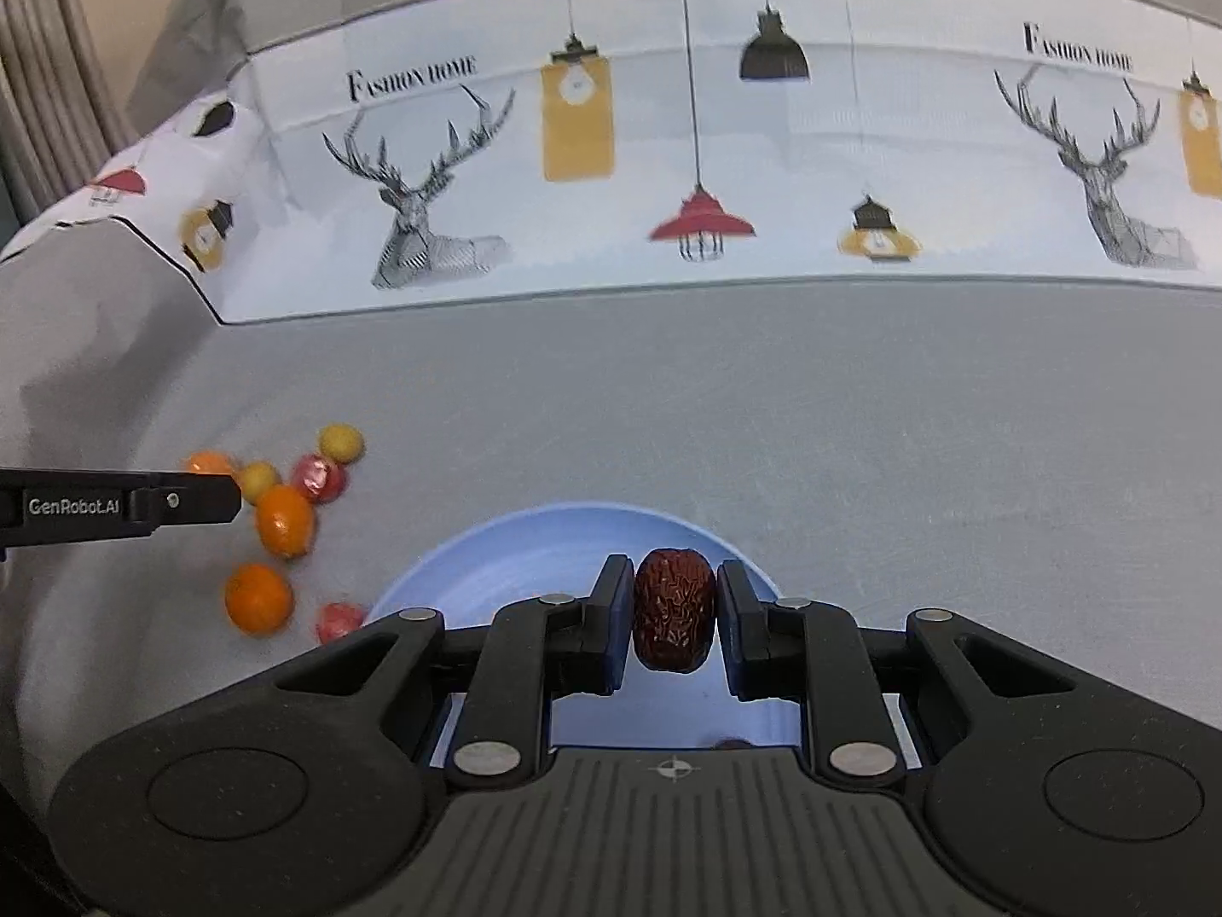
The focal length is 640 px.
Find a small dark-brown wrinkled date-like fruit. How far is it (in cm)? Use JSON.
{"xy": [674, 582], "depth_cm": 13.4}
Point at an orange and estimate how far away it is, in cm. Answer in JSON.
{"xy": [257, 597], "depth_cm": 26.3}
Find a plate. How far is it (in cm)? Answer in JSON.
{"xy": [537, 551], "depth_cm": 28.8}
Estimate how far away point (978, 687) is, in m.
0.07
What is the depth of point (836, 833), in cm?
4.7
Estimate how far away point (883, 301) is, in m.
0.42
